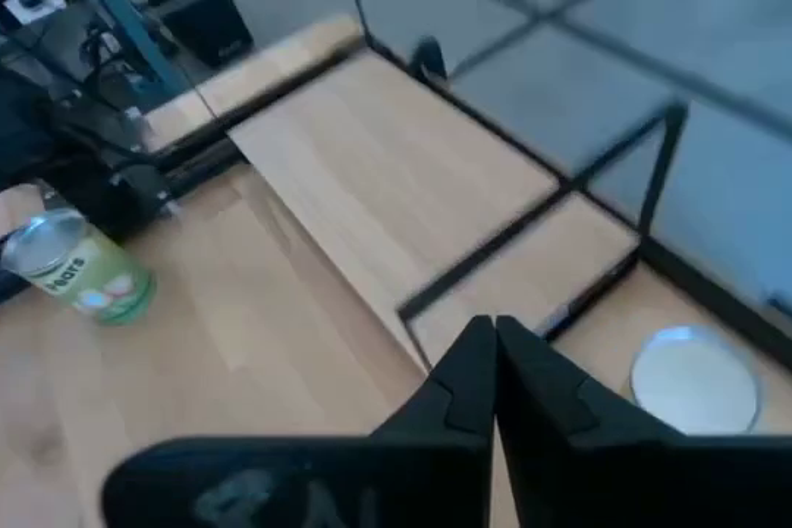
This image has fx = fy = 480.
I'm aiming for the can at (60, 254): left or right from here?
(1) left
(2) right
(1)

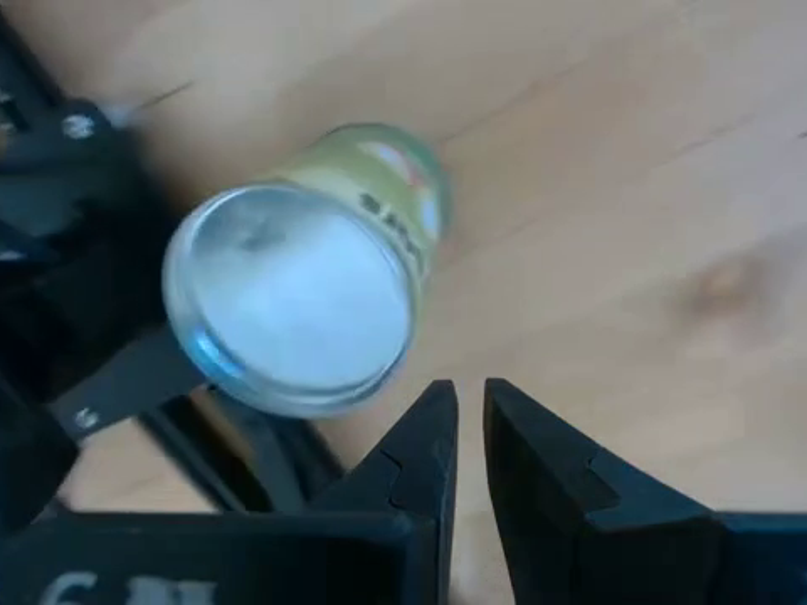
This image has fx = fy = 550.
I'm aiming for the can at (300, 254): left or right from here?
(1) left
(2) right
(1)

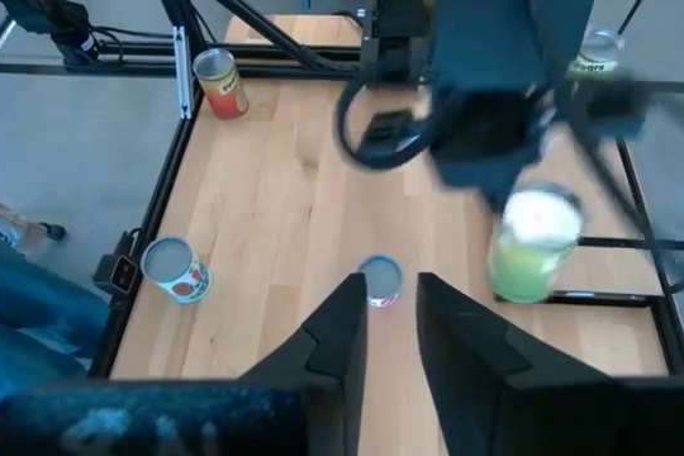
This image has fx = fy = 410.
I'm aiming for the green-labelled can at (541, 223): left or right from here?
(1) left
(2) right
(2)

